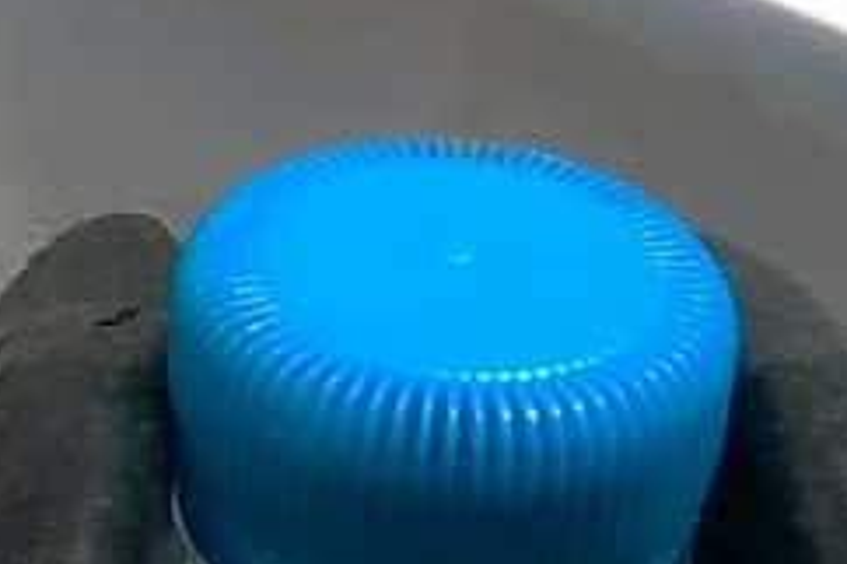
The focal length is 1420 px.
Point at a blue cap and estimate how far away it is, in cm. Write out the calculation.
Pixel: (449, 355)
Edge pixels: (169, 386), (726, 437)
Apparent size = sqrt((726 - 169)**2 + (437 - 386)**2) = 559 px
True size ~ 2.8 cm
Depth = focal length * true size / apparent size = 1420 * 2.8 / 559 = 7.1 cm
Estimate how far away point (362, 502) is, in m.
0.066
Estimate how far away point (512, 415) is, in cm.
6.5
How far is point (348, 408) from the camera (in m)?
0.066
